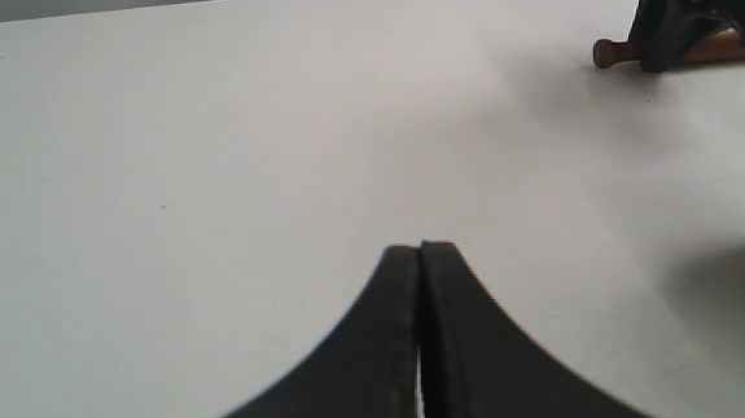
Q: How far apart are the fingertips and the pestle at (726, 49)?
A: 18 inches
